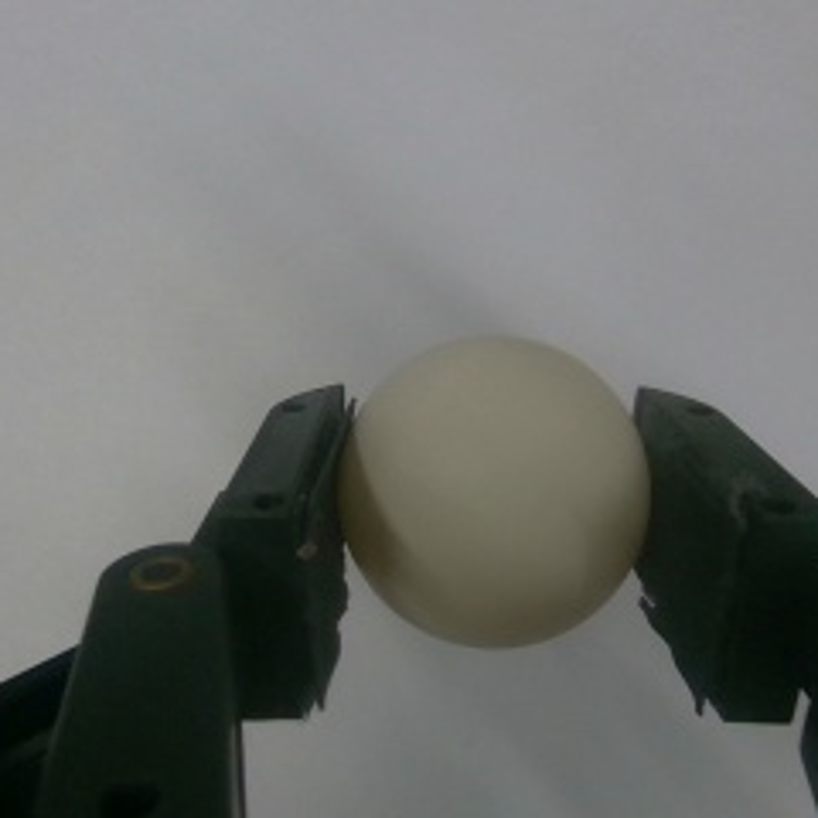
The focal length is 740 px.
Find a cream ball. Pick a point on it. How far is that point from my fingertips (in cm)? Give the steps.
Where the fingertips would meet: at (473, 451), depth ≈ 11.2 cm
Cream ball: at (489, 492), depth ≈ 8.3 cm
Forward = object depth - fingertip depth = 8.3 - 11.2 = -2.9 cm
Right of the fingertips ≈ 0.0 cm
Down from the fingertips ≈ 0.3 cm
Distance = √(forward² + right² + down²) = √((-2.9)² + 0.0² + 0.3²) = 2.9 cm
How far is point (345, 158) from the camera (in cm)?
24.4
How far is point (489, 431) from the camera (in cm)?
8.6
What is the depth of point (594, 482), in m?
0.086
